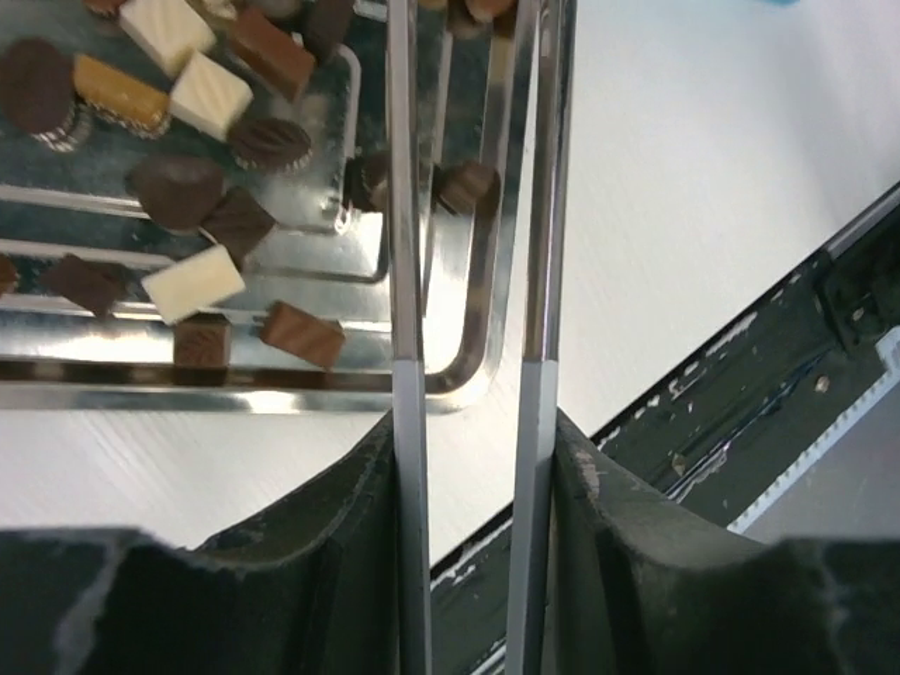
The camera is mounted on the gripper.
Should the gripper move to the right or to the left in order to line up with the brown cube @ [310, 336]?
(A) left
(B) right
(A) left
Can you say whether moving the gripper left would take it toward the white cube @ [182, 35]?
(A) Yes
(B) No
(A) Yes
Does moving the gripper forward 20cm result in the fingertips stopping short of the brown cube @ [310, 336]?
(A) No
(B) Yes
(A) No
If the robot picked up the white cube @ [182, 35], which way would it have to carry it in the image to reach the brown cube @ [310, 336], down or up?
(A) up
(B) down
(B) down
